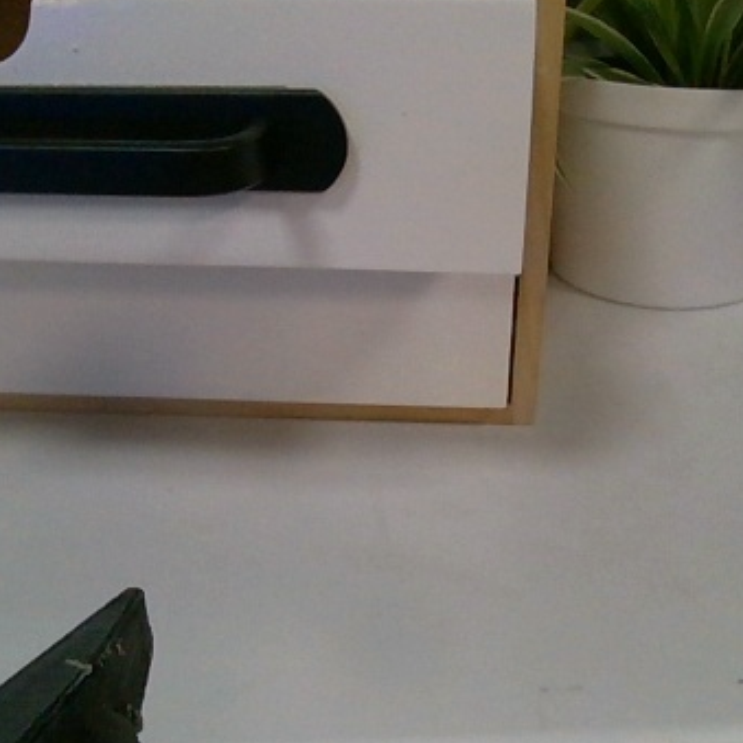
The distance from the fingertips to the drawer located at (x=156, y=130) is 7.8 in.
